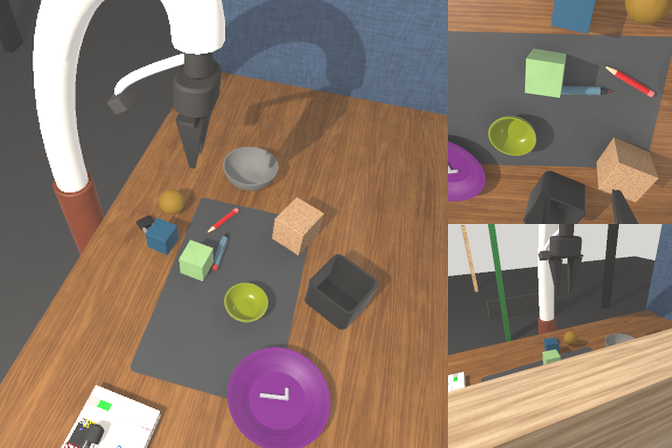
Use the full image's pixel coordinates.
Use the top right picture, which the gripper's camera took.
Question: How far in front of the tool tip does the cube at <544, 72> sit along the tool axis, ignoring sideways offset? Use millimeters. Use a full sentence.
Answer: Counting only the direction the gripper points, the cube at <544, 72> is ahead of the jaw tips by 201 millimeters.

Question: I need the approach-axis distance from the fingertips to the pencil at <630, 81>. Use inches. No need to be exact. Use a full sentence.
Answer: Looking down the gripper's axis, the fingertips are behind the pencil at <630, 81> by 9 inches.

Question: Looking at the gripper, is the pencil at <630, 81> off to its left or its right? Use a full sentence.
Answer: Relative to my fingers, the pencil at <630, 81> is on my right.

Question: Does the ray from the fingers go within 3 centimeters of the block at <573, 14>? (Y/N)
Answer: N

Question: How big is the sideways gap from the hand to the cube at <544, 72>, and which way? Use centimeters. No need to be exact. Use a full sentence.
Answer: Lining my fingers up with the cube at <544, 72> takes a sideways move of 4 centimeters left.

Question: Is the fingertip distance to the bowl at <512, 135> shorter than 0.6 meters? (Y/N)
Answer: Y

